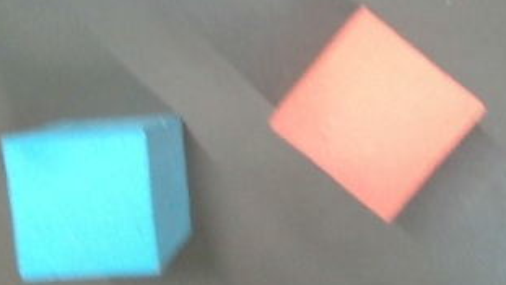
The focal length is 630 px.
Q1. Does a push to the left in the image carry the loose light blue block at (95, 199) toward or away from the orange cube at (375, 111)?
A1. Away from.

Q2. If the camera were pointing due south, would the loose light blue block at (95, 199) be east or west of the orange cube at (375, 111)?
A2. East.

